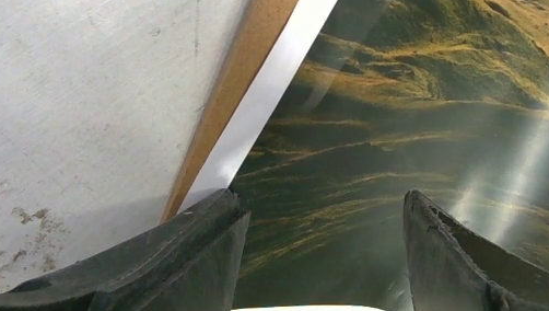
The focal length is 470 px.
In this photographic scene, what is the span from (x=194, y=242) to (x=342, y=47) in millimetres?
79

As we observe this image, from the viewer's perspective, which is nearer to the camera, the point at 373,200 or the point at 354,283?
the point at 373,200

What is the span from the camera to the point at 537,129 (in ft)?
0.649

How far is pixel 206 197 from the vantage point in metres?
0.136

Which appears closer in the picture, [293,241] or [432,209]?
[432,209]

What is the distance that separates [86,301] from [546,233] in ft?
0.687

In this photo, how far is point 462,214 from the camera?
209 millimetres

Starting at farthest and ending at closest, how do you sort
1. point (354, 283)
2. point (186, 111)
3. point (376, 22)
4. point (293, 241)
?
point (354, 283)
point (293, 241)
point (376, 22)
point (186, 111)

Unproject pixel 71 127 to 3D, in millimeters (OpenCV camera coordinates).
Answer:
(-46, -7, 115)

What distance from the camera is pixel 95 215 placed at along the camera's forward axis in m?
0.131

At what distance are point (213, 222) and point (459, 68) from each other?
0.382 ft

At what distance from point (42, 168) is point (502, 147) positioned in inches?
6.88

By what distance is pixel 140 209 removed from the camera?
138mm

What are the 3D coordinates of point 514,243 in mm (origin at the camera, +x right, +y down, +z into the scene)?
(113, 42, 212)

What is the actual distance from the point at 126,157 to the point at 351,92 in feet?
0.252

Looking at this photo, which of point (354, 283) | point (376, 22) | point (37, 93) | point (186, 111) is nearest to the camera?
point (37, 93)

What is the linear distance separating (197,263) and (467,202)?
0.469ft

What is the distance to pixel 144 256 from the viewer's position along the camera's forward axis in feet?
0.303

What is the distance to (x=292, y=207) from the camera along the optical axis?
0.175 meters

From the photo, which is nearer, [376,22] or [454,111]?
[376,22]

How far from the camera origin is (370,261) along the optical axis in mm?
223

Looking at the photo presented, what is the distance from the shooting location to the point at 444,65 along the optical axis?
0.176 meters

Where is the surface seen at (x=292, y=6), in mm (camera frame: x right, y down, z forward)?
(5, -42, 132)
